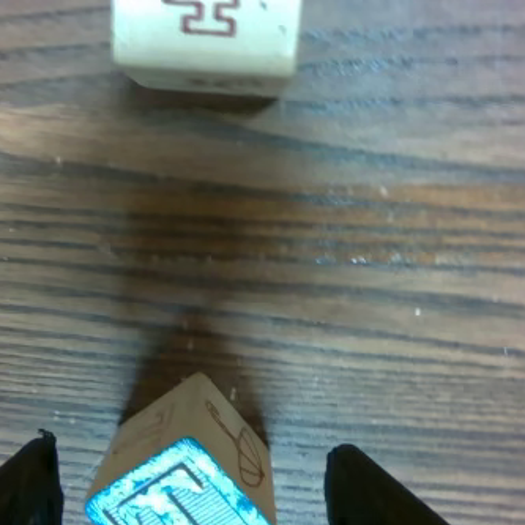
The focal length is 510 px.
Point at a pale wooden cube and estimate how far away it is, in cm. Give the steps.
Position in the image: (205, 46)
Edges: (112, 48), (297, 48)
Span in the image = 297 - 112 = 185 px
Real span ~ 3.0 cm
Depth = focal length * real span / span in the image = 510 * 3.0 / 185 = 8.3 cm
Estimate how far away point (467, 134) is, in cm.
11.2
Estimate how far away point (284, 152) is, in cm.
11.5
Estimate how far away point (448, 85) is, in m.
0.110
